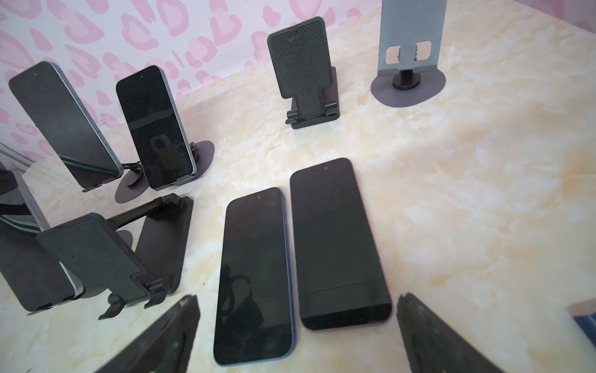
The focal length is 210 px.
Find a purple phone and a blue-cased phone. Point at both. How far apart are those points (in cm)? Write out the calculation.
Purple phone: pixel (338, 242), depth ≈ 18.5 cm
Blue-cased phone: pixel (255, 274), depth ≈ 19.4 cm
Difference in the image plane ≈ 8.2 cm
Depth difference = 19.4 − 18.5 = 0.9 cm
Straight-line distance = √(difference in the image plane² + depth difference²) = √(8.2² + 0.9²) = 8.2 cm
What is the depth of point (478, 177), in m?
0.18
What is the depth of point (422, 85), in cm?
26.2
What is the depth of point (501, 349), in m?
0.13
